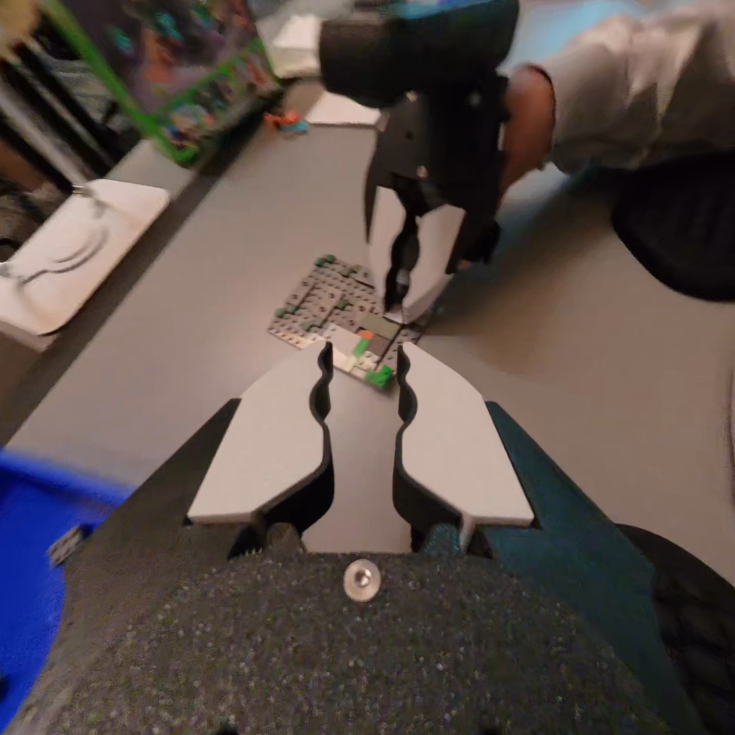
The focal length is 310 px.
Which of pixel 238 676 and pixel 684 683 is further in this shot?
pixel 684 683

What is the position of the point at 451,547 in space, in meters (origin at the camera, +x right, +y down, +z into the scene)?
(0.016, 0.033, 0.057)

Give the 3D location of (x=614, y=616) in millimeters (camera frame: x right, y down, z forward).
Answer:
(39, 40, 49)

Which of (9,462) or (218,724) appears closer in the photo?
(218,724)

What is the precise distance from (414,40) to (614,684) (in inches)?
6.96

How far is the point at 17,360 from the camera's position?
32.7 centimetres

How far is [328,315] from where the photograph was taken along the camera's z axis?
0.277m

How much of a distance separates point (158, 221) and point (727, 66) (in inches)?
20.55

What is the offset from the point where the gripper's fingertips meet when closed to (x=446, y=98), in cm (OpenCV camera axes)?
(4.5, -14.1, 2.8)

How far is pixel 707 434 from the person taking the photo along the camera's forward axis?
193 mm

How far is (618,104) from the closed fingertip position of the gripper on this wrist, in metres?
0.231

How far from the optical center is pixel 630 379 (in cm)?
21.4

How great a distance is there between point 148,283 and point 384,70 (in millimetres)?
338

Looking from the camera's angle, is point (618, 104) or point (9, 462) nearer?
point (9, 462)

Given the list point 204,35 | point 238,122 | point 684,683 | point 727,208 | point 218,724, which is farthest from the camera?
point 238,122

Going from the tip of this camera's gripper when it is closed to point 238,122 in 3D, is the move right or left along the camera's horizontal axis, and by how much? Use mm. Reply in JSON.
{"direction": "left", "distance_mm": 182}

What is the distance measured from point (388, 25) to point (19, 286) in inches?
19.73

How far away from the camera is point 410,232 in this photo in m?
0.228

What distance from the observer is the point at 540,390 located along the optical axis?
0.222m

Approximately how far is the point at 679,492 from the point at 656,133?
24.2 cm

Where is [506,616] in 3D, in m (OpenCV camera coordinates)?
(0.020, 0.037, 0.045)

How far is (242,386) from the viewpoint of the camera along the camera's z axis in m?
0.267

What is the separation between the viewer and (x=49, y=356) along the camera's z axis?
1.055 feet

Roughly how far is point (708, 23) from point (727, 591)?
1.053 feet

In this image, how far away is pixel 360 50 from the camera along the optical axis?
0.365ft

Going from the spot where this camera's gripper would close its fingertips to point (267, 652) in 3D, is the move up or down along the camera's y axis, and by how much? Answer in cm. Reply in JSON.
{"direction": "down", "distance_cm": 4.8}

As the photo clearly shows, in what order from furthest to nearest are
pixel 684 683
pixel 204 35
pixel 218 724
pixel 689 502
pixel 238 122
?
pixel 238 122 > pixel 204 35 > pixel 689 502 > pixel 684 683 > pixel 218 724
